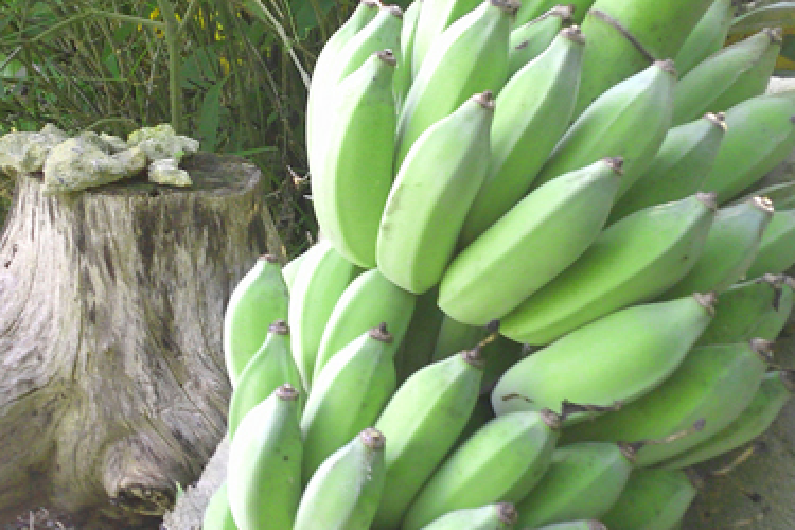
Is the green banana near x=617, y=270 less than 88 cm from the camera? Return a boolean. True
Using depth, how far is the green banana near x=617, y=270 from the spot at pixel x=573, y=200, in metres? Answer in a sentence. The distance from the green banana near x=617, y=270 to the spot at pixel x=573, y=200 is 0.048 m.
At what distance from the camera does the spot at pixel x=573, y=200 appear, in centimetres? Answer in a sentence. Along the camera's viewing axis, the spot at pixel x=573, y=200 is 55.2 cm out.
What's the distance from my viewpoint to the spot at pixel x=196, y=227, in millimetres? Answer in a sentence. The spot at pixel x=196, y=227 lies at roughly 1015 mm from the camera.
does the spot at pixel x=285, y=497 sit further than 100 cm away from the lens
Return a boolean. False
